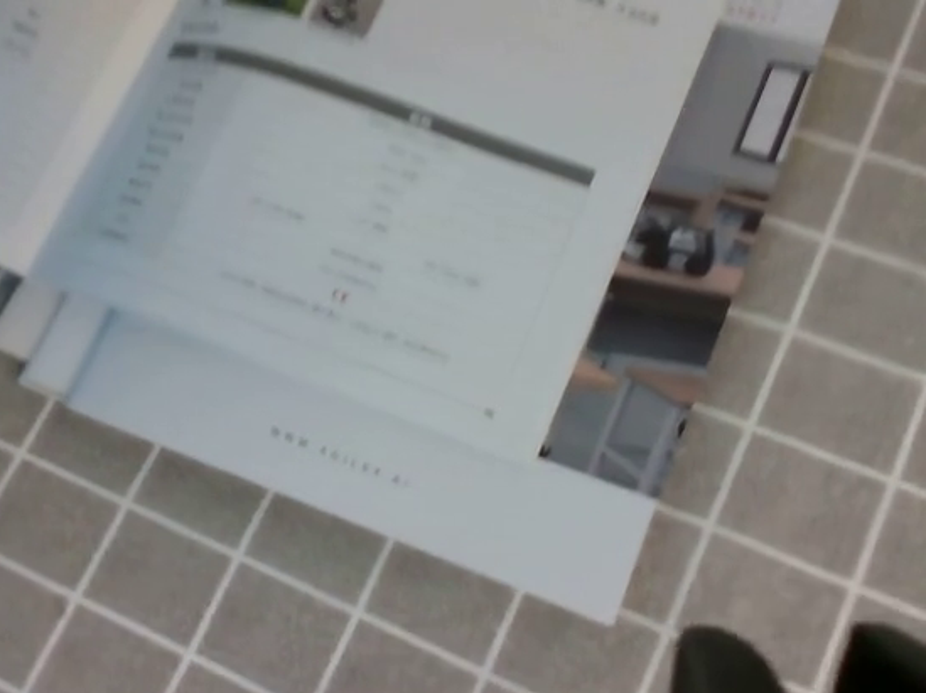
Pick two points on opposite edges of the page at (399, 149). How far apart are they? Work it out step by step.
True size ≈ 19.3 cm
Endpoints: (169, 59), (623, 237)
Apparent size = √((623 − 169)² + (237 − 59)²) = 488 px
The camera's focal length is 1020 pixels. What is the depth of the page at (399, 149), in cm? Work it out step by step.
Depth = focal length × true size / apparent size = 1020 × 19.3 / 488 = 40.3 cm
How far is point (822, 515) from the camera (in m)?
0.34
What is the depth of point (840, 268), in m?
0.36
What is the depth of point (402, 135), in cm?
38.5
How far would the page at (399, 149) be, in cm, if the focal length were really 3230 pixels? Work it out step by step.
Depth = focal length × true size / apparent size = 3230 × 19.3 / 488 = 127.7 cm
